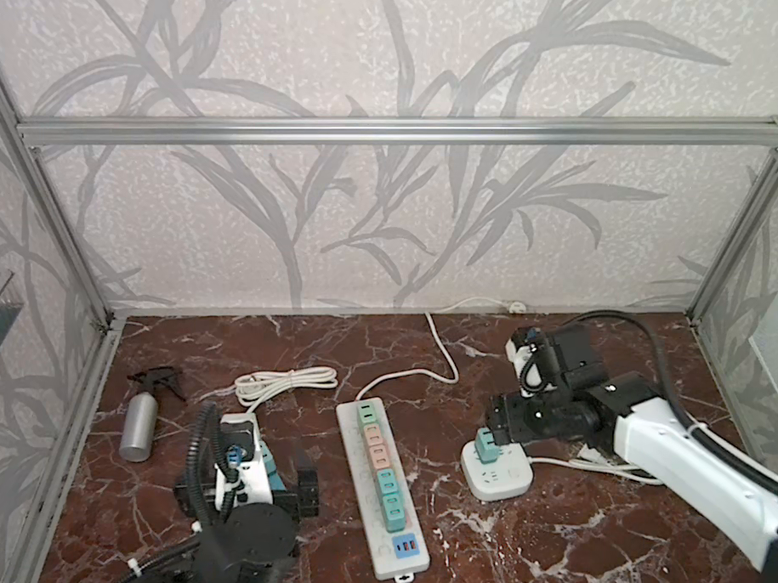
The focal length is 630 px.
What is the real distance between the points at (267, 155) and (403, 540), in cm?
65.2
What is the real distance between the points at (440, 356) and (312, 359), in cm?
23.9
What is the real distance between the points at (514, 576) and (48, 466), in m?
0.80
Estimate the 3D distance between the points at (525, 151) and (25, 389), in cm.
91.4
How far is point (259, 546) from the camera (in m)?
0.49
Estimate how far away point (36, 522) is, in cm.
101.9
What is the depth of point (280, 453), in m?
1.05
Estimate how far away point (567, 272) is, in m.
1.24
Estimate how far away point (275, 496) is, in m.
0.60
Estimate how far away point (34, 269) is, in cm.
106.2
